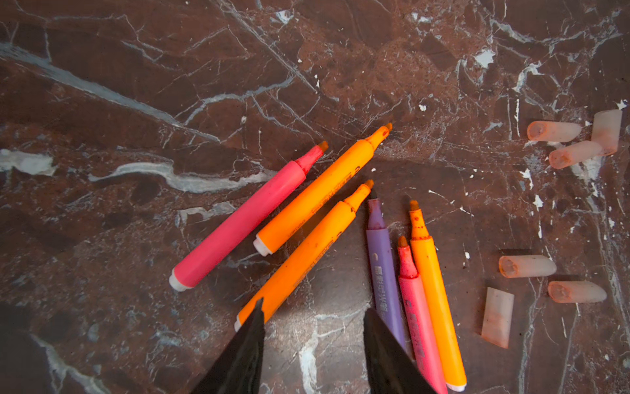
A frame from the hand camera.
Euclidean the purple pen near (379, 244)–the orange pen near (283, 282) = 6.6 cm
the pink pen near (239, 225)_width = 1.5 cm
